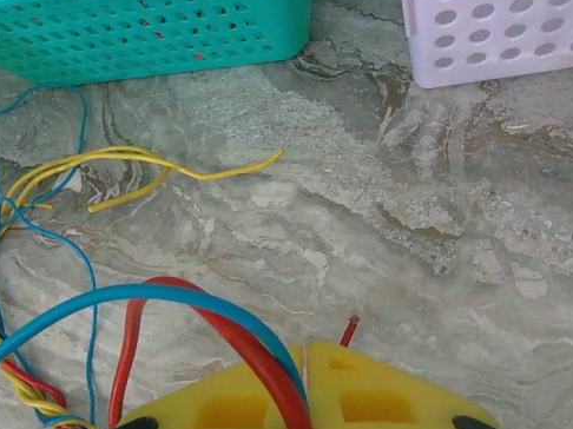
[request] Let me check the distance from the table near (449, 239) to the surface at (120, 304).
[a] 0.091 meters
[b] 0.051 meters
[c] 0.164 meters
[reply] [c]
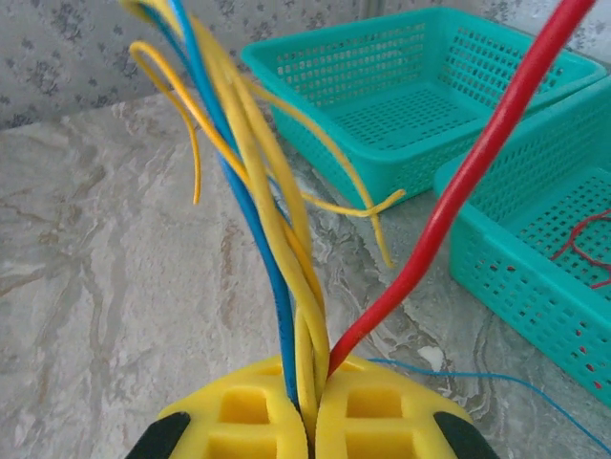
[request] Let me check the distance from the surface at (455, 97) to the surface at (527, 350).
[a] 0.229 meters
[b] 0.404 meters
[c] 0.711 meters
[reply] [b]
